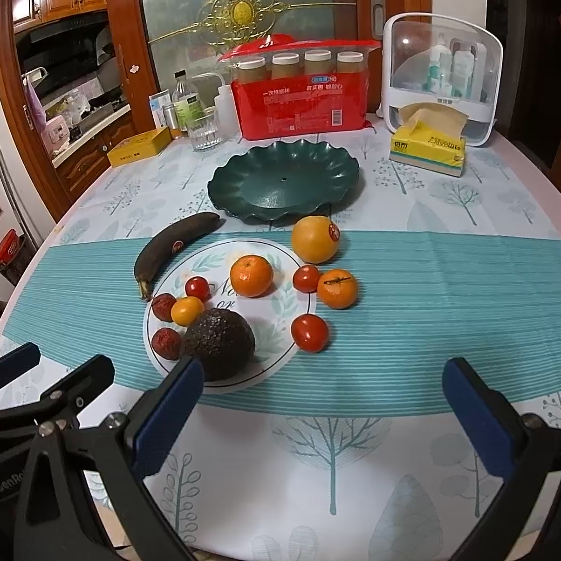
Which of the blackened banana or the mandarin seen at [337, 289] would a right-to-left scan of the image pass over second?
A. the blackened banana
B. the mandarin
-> A. the blackened banana
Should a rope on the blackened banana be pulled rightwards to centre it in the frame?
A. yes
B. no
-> A. yes
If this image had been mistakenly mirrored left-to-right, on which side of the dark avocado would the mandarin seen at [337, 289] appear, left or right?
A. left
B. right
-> A. left
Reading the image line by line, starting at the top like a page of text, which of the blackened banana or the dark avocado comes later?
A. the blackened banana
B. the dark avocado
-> B. the dark avocado
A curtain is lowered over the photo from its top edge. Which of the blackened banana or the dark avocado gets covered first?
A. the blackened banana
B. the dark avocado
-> A. the blackened banana
